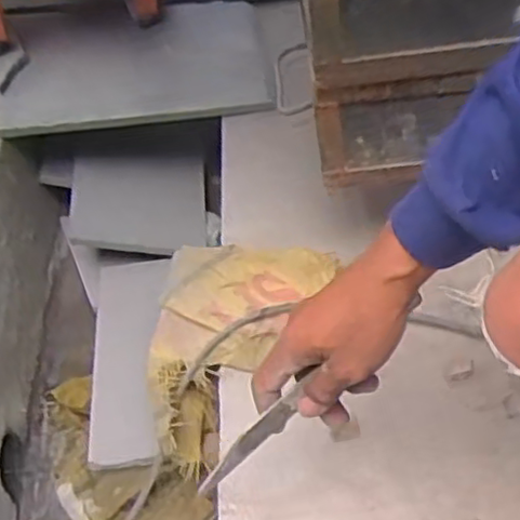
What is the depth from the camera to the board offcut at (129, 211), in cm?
117.9
